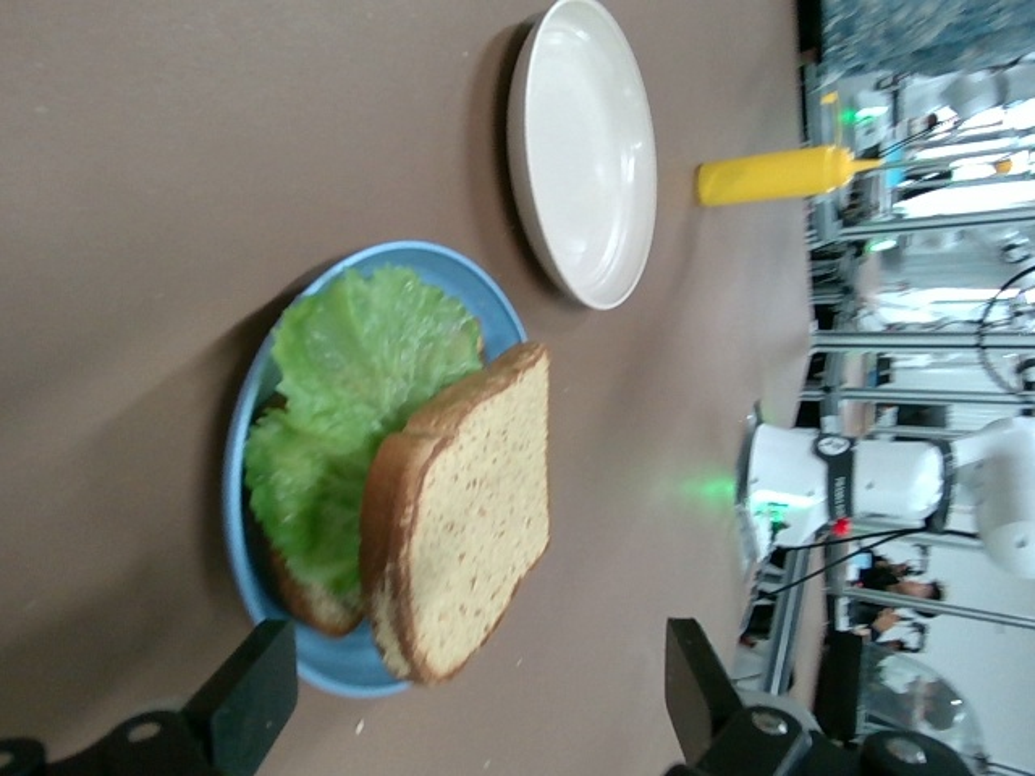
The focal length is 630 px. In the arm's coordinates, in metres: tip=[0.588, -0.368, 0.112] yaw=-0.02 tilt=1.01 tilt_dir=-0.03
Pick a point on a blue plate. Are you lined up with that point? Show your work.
Blue plate: pixel (343, 666)
Spot straight below the gripper: (248, 560)
Offset right in the image ≈ 0.042 m
Offset up in the image ≈ -0.061 m
Image right, in the arm's axes = (cos(yaw), sin(yaw)) = (cos(-0.02), sin(-0.02)) = (1.000, -0.020)
Image up, in the arm's axes = (-sin(yaw), cos(yaw)) = (0.020, 1.000)
Move = offset right × image right + offset up × image up = 0.042 × (1.000, -0.020) + (-0.061) × (0.020, 1.000) = (0.041, -0.062) m
Target = tip + move = (0.588, -0.368) + (0.041, -0.062) = (0.629, -0.430) m
Distance to move = √(0.041² + (-0.062)²) = 0.074 m
Lined up (within 0.02 m)? 0.074 ≥ 0.02, so no
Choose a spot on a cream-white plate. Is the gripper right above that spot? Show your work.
Cream-white plate: pixel (579, 130)
Spot straight below the gripper: (248, 560)
Offset right in the image ≈ 0.289 m
Offset up in the image ≈ 0.221 m
Image right, in the arm's axes = (cos(yaw), sin(yaw)) = (cos(-0.02), sin(-0.02)) = (1.000, -0.020)
Image up, in the arm's axes = (-sin(yaw), cos(yaw)) = (0.020, 1.000)
Move = offset right × image right + offset up × image up = 0.289 × (1.000, -0.020) + 0.221 × (0.020, 1.000) = (0.293, 0.215) m
Target = tip + move = (0.588, -0.368) + (0.293, 0.215) = (0.881, -0.153) m
Distance to move = √(0.293² + 0.215²) = 0.363 m
Lined up (within 0.02 m)? 0.363 ≥ 0.02, so no
